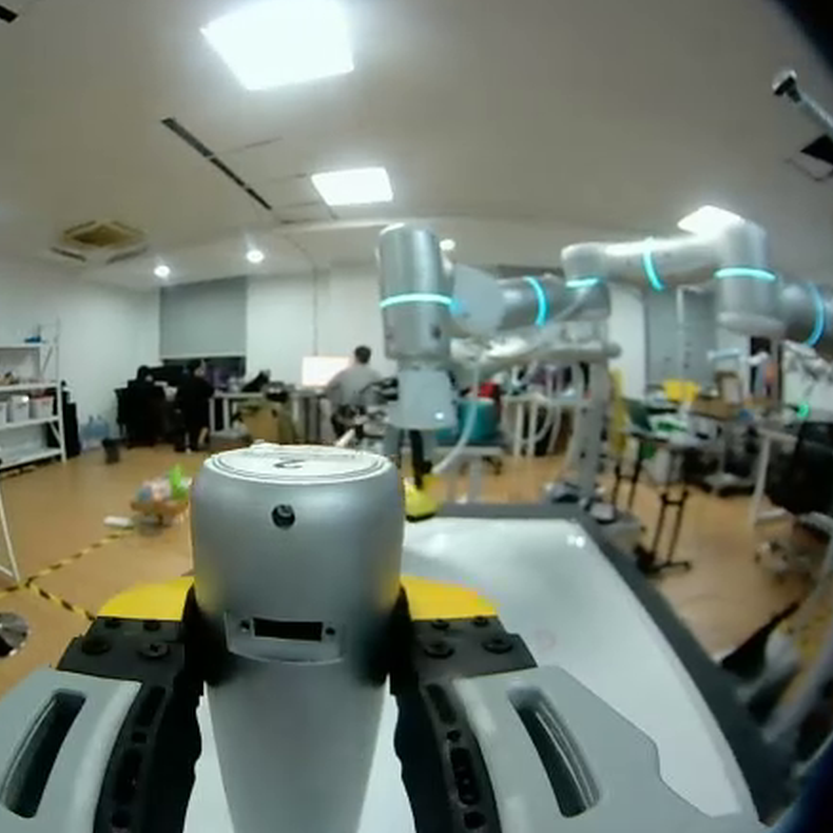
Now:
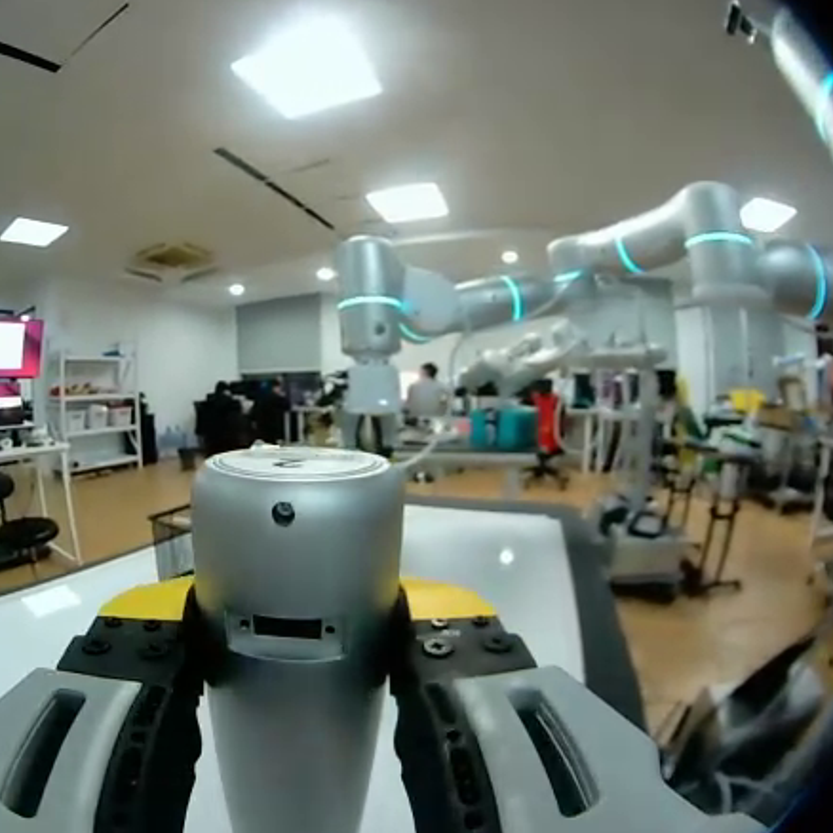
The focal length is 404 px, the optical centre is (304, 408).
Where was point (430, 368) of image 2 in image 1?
[363, 352]
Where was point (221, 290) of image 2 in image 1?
[147, 271]
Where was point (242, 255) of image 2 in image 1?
[172, 235]
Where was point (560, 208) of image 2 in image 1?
[506, 202]
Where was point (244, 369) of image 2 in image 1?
[166, 354]
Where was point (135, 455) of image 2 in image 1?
[59, 448]
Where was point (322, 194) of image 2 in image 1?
[266, 174]
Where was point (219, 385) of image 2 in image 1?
[141, 370]
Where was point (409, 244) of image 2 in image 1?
[347, 227]
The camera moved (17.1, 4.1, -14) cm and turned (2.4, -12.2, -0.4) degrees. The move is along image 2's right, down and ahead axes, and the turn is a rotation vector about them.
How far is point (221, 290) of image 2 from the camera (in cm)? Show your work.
In image 1: (147, 271)
Lens distortion: too large to triangulate
Depth ≈ 563.8 cm
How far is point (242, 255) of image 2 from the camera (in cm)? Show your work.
In image 1: (172, 235)
Lens distortion: too large to triangulate
Depth ≈ 446.2 cm
